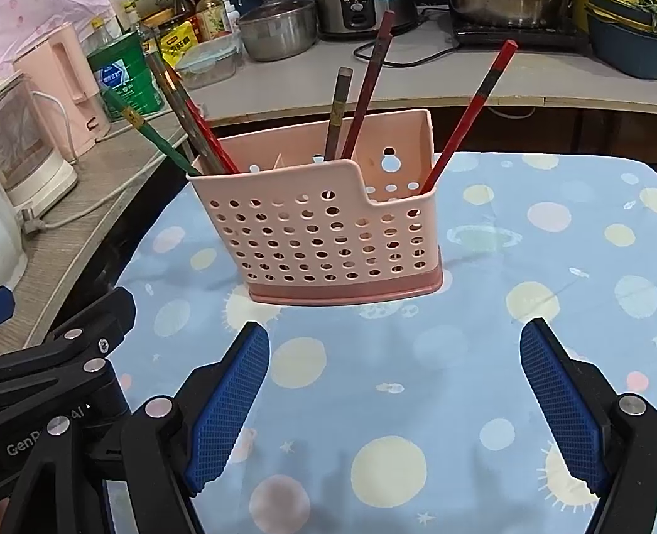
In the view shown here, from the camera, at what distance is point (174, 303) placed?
0.402 metres

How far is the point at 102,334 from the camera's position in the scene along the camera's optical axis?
122 millimetres

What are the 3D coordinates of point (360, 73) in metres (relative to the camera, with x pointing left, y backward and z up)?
(-0.047, -0.627, 0.340)

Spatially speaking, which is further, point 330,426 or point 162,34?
point 162,34

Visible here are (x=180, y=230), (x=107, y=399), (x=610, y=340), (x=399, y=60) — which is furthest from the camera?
(x=399, y=60)

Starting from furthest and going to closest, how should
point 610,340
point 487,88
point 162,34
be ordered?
1. point 162,34
2. point 610,340
3. point 487,88

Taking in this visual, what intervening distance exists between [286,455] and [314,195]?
19.3 cm

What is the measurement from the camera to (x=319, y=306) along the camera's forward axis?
354 mm

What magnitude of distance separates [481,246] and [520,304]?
7.6 centimetres

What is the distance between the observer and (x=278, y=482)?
0.836 ft

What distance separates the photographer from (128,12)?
28.14 inches

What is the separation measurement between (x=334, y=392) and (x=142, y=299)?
10.19 inches

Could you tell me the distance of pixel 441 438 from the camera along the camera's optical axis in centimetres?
24.8

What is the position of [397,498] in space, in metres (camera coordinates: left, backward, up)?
(-0.040, -0.228, -0.158)

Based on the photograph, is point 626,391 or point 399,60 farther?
point 399,60

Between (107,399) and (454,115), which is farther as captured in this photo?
(454,115)

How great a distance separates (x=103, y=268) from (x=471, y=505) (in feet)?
2.019

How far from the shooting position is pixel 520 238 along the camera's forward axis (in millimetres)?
344

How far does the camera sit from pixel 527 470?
0.212 m

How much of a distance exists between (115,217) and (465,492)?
486 mm

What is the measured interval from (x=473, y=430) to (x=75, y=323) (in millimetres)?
247

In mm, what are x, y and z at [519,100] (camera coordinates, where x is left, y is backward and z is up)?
(-275, -482, 242)

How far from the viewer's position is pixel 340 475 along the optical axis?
24.9cm
